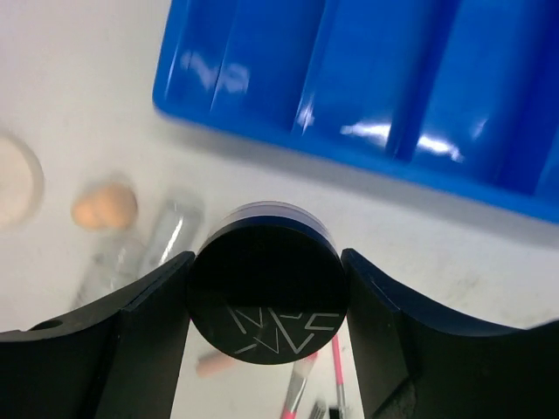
When the blue divided tray near (349, 78) and the round black jar near (264, 283) are compared by camera distance, the farther is the blue divided tray.
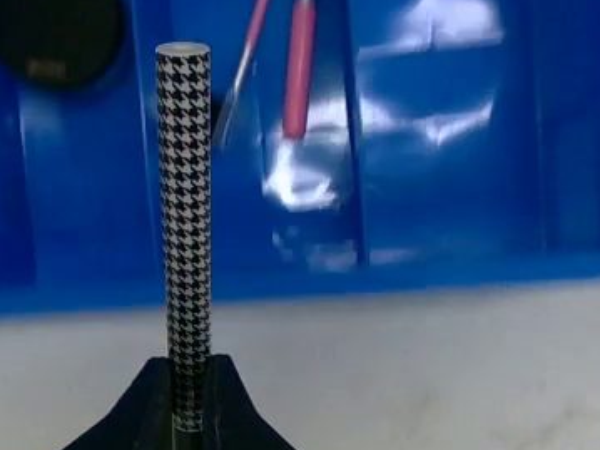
When the pink sticks near (301, 47) and the checked pencil near (184, 196) are compared by camera distance, the farther is the pink sticks.
